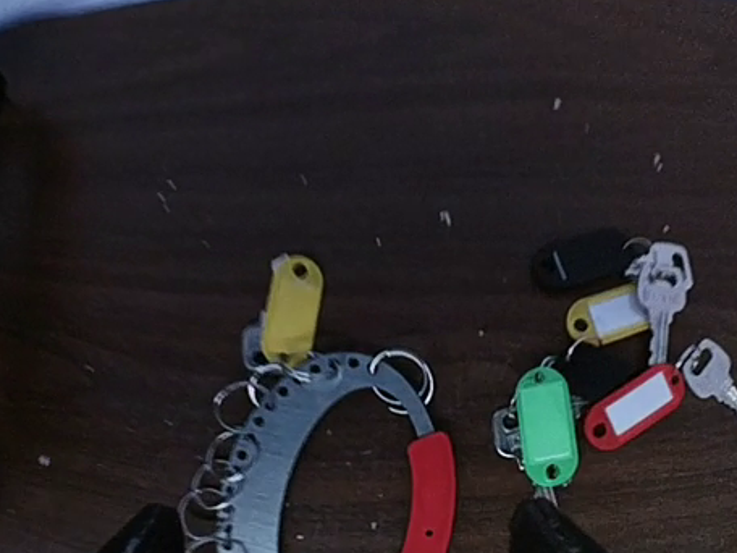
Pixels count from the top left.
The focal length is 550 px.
Input: With left and right reversed by mistake, which of the green tag at (543, 396) or the red clip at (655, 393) would be picked as 'the one on the left'?
Output: The red clip
Input: Which is nearer the right edge of the frame, the yellow-tagged key at (294, 291) or the red clip?
Output: The red clip
Input: Is this statement true or false: the yellow-tagged key at (294, 291) is not to the left of the green tag at (543, 396)?
Output: False
